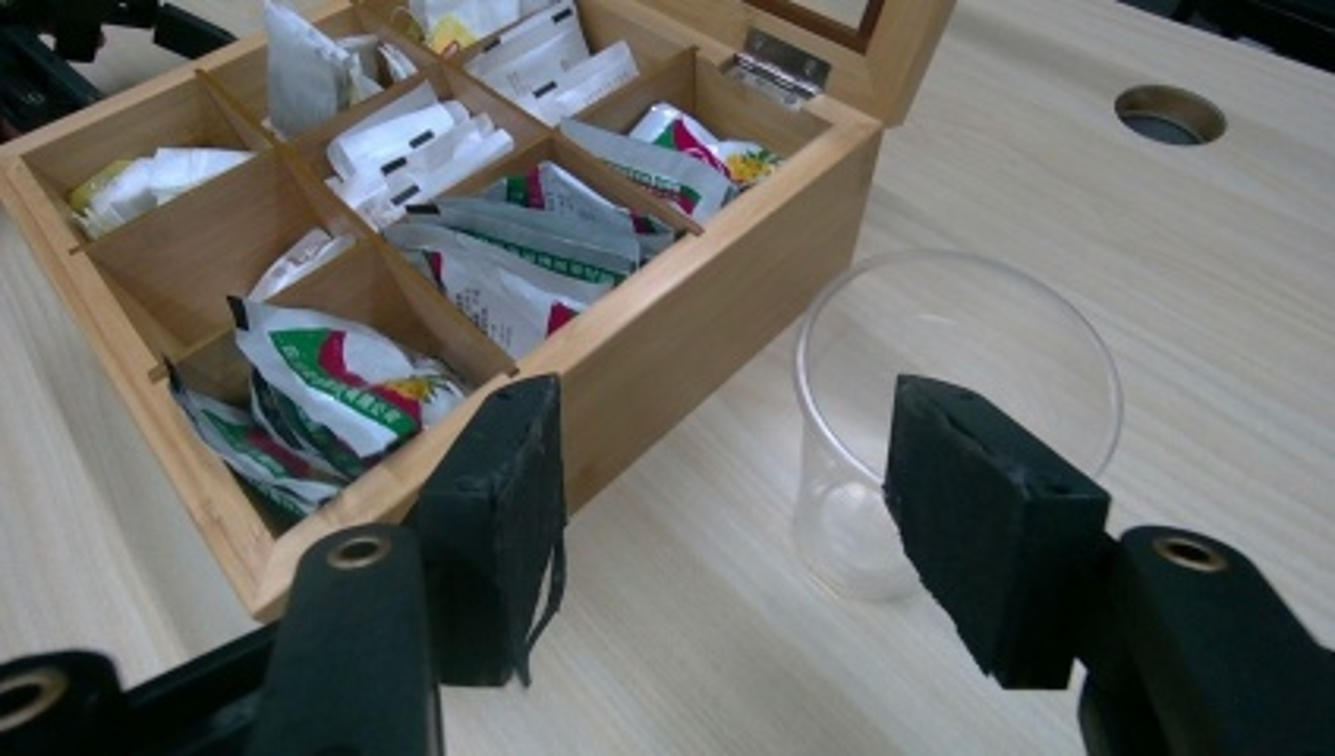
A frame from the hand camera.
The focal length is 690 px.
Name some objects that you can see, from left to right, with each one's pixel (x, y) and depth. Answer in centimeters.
- yellow packet: [86, 190], 26.2 cm
- green white packet: [294, 483], 16.5 cm
- white packet: [310, 74], 24.2 cm
- white packet: [316, 247], 25.5 cm
- green white packet: [351, 379], 18.5 cm
- white packet: [373, 146], 25.4 cm
- white packet: [395, 61], 27.8 cm
- green white packet: [514, 300], 20.9 cm
- white packet: [527, 55], 28.0 cm
- green white packet: [549, 187], 22.6 cm
- green white packet: [571, 247], 19.8 cm
- white packet: [574, 89], 27.0 cm
- green white packet: [684, 181], 22.4 cm
- green white packet: [744, 165], 24.3 cm
- wooden tea box: [820, 92], 24.1 cm
- clear plastic cup: [983, 326], 17.5 cm

